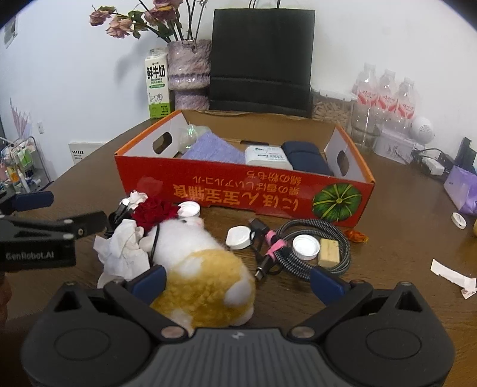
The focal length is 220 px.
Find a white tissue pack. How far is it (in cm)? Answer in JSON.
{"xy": [267, 156], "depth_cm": 30.5}
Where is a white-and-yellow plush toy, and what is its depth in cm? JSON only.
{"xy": [203, 268], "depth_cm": 14.9}
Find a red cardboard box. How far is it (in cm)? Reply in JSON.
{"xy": [238, 190], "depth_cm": 25.7}
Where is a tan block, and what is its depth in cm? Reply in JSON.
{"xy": [328, 253], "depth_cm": 21.7}
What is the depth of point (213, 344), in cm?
5.1
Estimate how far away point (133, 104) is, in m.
0.72
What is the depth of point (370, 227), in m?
0.27
